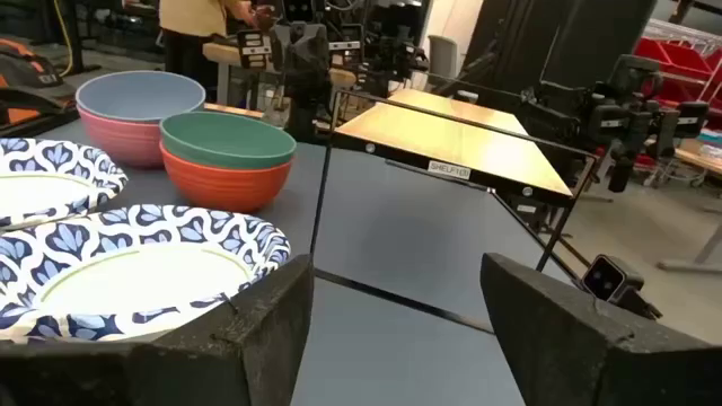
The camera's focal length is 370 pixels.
[request] i need the depth for pixel 258,317
[cm]
[reply] 6.6
[request] Which has more distance from the camera: pixel 656,205 or pixel 182,98?
[reply] pixel 656,205
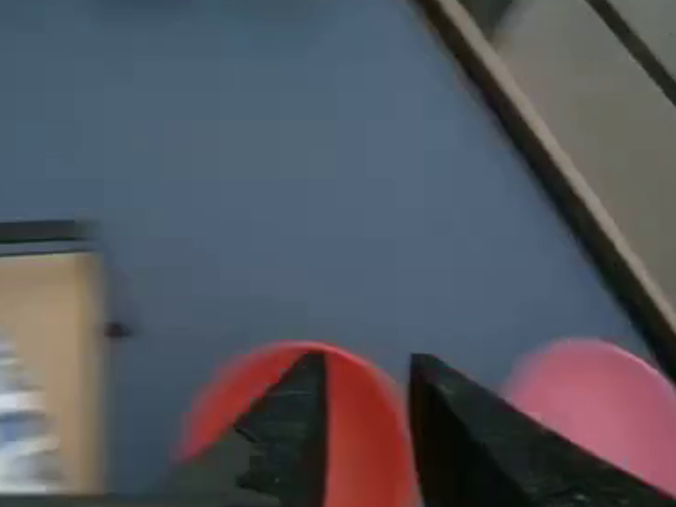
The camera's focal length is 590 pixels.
[request] i need the depth for pixel 501,290
[cm]
[reply] 54.1
